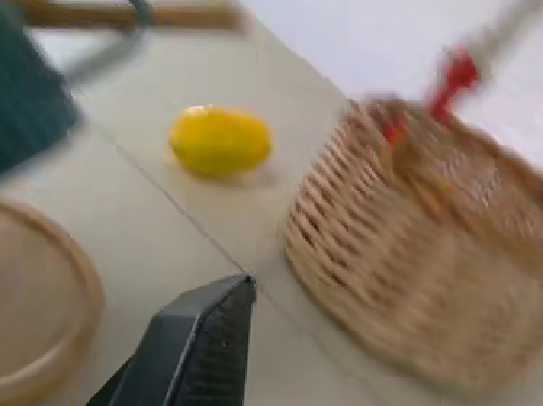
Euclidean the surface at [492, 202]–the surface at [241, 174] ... 0.19 meters
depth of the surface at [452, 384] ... 0.35 meters
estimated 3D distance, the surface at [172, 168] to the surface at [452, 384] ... 0.25 meters
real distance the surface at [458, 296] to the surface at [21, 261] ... 0.22 meters
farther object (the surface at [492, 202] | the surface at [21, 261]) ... the surface at [492, 202]
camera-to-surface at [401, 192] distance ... 0.30 meters
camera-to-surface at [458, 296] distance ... 0.30 meters
